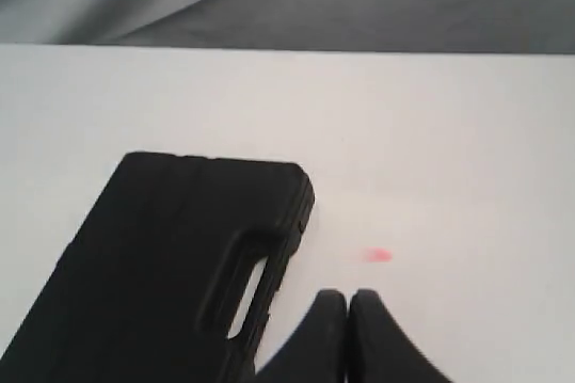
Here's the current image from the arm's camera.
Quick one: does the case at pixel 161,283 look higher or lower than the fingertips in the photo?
Higher.
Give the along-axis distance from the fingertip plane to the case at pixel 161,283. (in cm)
33.0 centimetres.
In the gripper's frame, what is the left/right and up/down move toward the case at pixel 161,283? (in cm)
Left: 16.1 centimetres, down: 15.9 centimetres.
